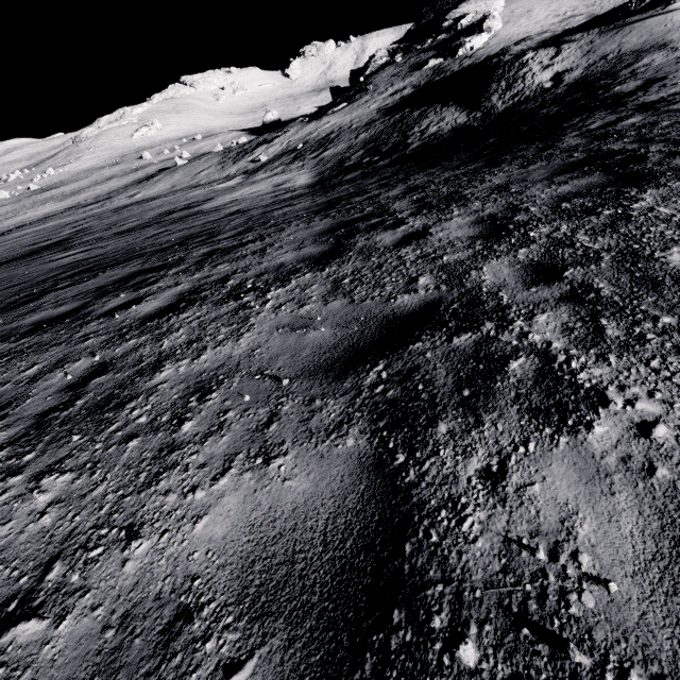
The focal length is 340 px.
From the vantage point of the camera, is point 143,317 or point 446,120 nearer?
point 143,317

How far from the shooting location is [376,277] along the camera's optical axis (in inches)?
143

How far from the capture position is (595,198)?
4203 mm

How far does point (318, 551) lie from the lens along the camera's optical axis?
136 cm

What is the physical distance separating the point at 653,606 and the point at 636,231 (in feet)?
10.9

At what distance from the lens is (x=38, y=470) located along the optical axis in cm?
213

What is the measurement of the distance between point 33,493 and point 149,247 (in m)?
9.12

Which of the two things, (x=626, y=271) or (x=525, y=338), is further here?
(x=626, y=271)

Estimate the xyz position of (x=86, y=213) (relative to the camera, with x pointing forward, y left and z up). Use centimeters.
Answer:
(3569, 2660, 1333)

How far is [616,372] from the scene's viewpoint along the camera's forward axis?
69.4 inches

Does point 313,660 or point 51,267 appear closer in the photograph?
point 313,660

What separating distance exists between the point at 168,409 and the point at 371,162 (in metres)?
18.8

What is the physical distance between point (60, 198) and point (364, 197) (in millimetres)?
64648

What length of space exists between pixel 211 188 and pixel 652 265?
30.9 meters

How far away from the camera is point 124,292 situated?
546cm

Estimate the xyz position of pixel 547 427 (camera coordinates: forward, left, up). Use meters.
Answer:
(1.59, -0.97, -0.41)

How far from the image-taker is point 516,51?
23422 millimetres

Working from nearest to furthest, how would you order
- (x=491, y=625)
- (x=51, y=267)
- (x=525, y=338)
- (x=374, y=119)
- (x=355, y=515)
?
(x=491, y=625)
(x=355, y=515)
(x=525, y=338)
(x=51, y=267)
(x=374, y=119)

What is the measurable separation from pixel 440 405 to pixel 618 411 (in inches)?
31.2

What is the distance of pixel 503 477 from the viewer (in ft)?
4.71

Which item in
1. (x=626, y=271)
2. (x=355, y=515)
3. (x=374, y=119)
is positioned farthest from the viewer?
(x=374, y=119)

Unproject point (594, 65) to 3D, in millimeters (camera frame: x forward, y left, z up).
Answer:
(17656, -13215, 14263)

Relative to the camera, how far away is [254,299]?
3910 millimetres
